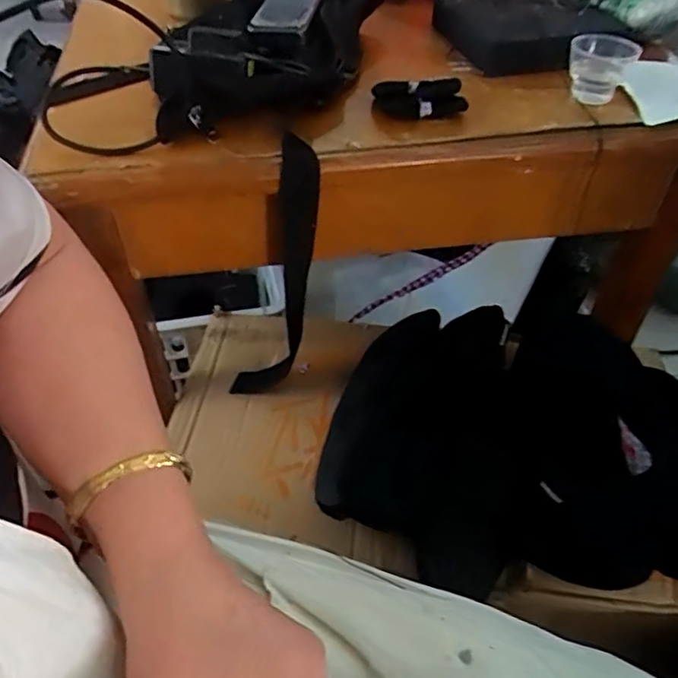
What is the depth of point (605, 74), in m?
0.510
